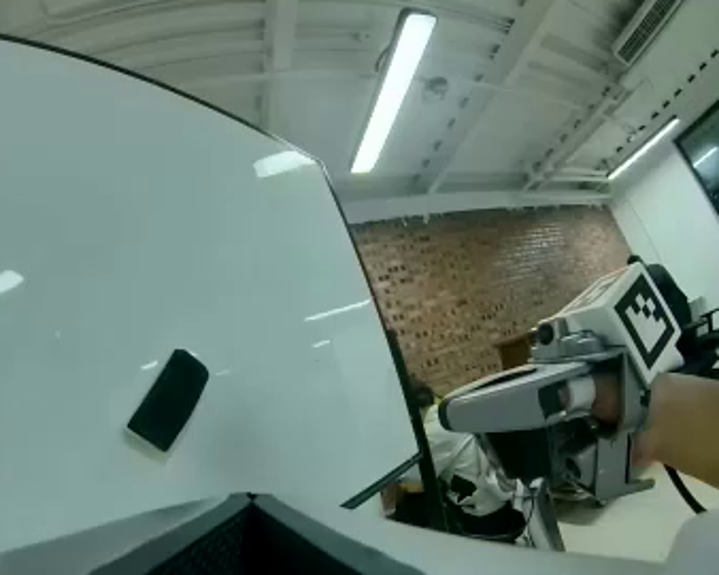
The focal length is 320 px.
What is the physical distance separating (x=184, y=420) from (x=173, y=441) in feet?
0.10

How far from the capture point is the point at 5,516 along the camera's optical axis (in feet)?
0.39

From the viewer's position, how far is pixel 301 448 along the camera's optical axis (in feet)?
1.47

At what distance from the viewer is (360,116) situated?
2895 mm

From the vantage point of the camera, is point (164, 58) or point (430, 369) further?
point (430, 369)

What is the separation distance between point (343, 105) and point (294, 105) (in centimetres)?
43.1

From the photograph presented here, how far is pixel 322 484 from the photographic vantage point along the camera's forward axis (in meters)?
0.45

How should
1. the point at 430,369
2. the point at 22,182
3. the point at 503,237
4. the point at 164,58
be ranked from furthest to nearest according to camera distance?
the point at 503,237
the point at 430,369
the point at 164,58
the point at 22,182

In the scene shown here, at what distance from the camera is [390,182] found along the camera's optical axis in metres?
3.81

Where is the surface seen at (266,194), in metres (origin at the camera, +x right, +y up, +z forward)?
(-0.203, 0.219, 0.720)

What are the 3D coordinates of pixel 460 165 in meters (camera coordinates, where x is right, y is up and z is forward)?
(1.196, 1.407, 3.835)

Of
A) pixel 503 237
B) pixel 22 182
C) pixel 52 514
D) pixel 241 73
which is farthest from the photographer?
pixel 503 237

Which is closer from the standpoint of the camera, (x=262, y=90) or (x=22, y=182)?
(x=22, y=182)

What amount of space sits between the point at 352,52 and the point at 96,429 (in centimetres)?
279.1

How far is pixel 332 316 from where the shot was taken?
69.7cm

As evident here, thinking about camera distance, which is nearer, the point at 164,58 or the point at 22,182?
the point at 22,182

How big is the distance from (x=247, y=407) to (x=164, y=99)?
2.271 ft

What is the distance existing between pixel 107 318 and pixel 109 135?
0.35 m

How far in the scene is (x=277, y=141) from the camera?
3.034 feet

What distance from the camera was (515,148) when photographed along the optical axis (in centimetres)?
386.0

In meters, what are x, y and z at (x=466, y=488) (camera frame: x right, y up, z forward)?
(0.541, -0.879, 1.336)

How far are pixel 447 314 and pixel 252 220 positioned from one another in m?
2.73

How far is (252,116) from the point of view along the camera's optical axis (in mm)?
2590
